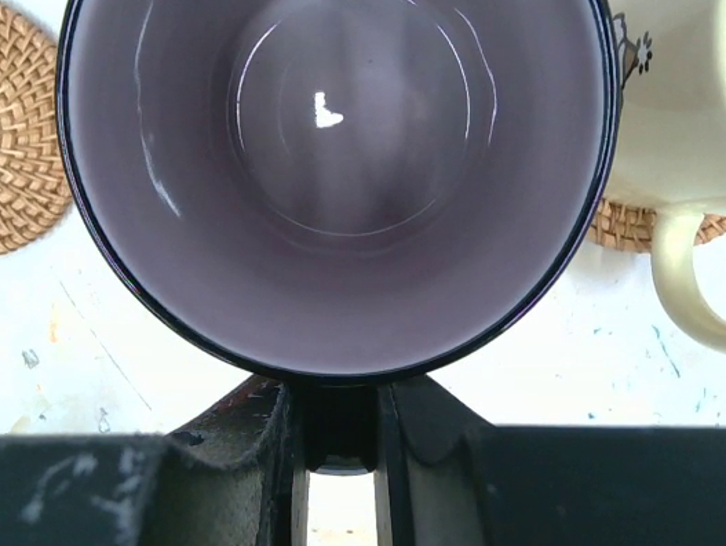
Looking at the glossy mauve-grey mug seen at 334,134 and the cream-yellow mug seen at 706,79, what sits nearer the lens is the cream-yellow mug.
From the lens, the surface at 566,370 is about 214 millimeters away.
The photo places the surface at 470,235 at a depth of 109 millimeters.
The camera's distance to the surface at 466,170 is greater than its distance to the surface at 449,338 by 32 millimeters.
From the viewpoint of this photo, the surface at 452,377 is 215 millimeters away.
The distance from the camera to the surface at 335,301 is 104 millimeters.
